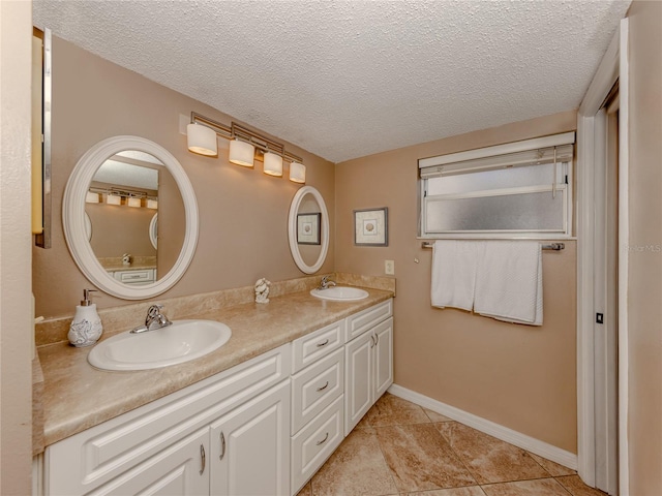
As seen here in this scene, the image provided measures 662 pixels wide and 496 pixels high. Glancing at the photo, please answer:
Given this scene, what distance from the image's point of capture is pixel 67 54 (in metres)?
1.03

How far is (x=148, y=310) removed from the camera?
123 centimetres

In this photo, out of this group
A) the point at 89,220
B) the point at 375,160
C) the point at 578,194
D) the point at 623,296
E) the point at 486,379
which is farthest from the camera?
the point at 375,160

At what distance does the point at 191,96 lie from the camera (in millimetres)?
1401

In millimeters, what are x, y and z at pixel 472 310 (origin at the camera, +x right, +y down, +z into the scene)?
(1011, 448, 1789)

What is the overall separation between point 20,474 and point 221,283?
110 cm

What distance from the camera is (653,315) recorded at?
0.69 m

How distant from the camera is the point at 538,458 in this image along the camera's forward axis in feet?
5.08

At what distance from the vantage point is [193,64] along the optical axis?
1143mm

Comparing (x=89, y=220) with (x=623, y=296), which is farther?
(x=89, y=220)

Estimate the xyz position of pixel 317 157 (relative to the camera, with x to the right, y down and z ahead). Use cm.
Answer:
(-13, -84, 232)

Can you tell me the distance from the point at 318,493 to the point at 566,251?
1951 mm

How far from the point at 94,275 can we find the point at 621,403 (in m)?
2.08

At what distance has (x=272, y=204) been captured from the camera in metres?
1.90

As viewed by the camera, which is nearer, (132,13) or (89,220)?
(132,13)

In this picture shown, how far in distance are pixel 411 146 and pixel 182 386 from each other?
7.00 feet

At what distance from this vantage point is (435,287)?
6.21 ft

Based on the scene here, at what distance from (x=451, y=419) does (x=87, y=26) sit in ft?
9.70

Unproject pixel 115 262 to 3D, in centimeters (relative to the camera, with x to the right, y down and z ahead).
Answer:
(-102, 7, 119)

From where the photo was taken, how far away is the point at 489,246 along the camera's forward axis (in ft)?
5.59

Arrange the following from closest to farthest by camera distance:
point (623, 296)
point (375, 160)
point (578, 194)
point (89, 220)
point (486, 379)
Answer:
point (623, 296) < point (89, 220) < point (578, 194) < point (486, 379) < point (375, 160)

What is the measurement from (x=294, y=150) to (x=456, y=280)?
163 centimetres

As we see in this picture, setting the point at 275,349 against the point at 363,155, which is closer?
the point at 275,349
